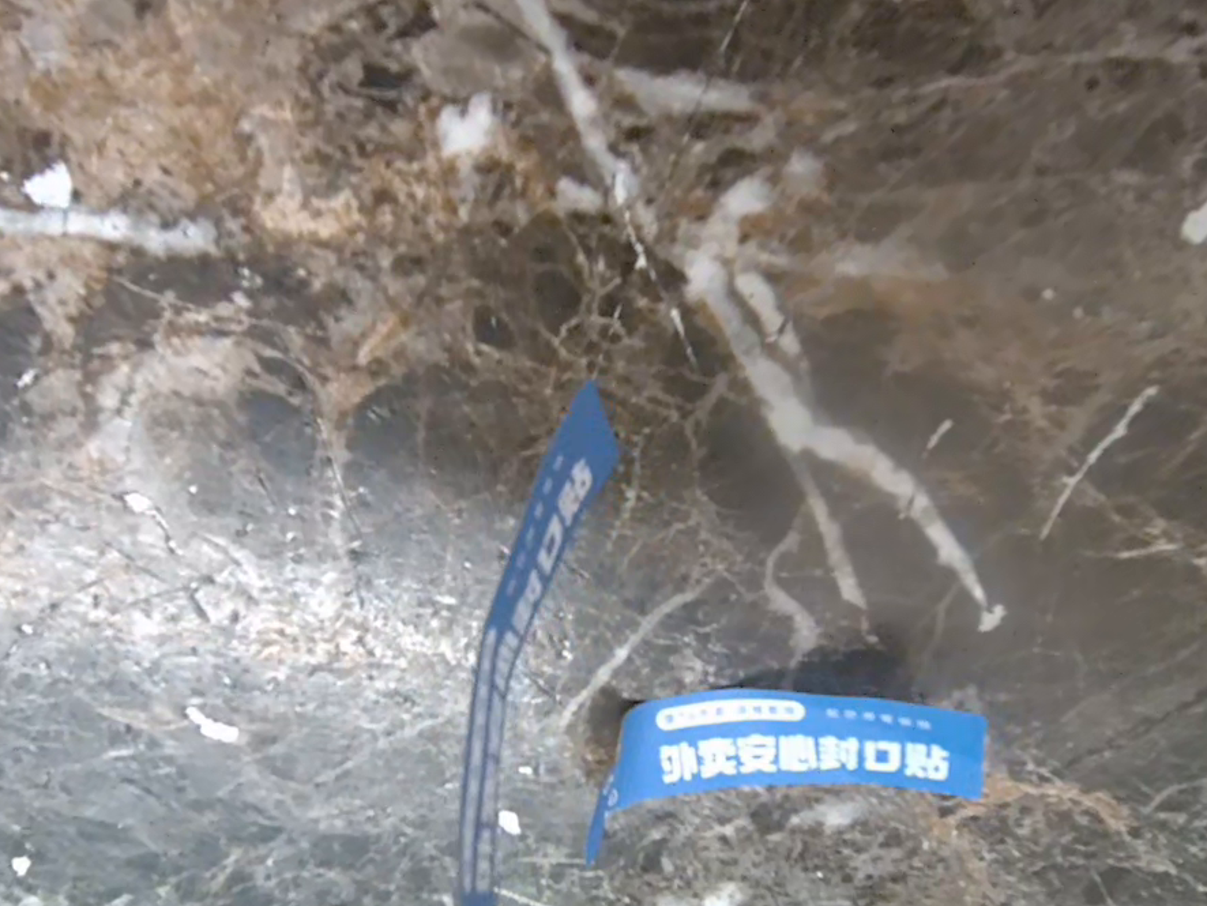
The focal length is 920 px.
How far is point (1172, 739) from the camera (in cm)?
17.0
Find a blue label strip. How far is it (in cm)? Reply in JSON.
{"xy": [730, 736], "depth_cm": 16.7}
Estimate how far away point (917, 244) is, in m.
0.14
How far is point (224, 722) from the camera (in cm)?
16.6
